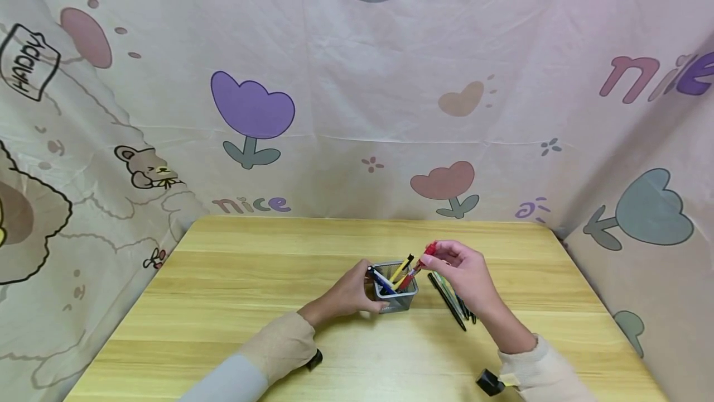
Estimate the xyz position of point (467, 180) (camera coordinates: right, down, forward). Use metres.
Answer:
(0.247, -0.052, 0.620)

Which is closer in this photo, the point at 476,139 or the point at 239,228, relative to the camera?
the point at 476,139

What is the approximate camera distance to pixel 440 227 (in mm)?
728

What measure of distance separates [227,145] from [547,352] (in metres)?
0.661

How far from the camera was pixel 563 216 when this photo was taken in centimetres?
68.0

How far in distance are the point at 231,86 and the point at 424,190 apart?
46.9 cm

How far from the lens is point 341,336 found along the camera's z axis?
50.2 centimetres

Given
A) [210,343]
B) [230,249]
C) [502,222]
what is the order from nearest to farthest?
[210,343]
[230,249]
[502,222]

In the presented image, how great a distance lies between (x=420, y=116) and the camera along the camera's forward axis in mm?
479

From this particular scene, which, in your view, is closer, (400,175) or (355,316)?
(355,316)

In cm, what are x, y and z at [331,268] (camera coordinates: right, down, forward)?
(-7.6, 18.0, 61.3)

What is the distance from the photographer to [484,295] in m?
0.380

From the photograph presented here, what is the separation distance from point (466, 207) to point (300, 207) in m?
0.452

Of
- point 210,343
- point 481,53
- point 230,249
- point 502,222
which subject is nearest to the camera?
point 481,53

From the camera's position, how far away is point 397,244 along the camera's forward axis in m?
0.674

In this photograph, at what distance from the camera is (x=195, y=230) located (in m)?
0.689

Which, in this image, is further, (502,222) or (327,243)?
(502,222)

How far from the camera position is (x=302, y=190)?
64.6cm

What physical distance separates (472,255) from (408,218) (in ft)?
1.169

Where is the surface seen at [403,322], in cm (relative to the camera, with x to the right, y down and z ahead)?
(8.0, 27.4, 52.1)

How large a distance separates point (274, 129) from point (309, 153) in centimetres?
8.5

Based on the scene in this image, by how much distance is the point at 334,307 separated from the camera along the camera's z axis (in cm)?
46.3

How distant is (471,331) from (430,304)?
3.58 inches
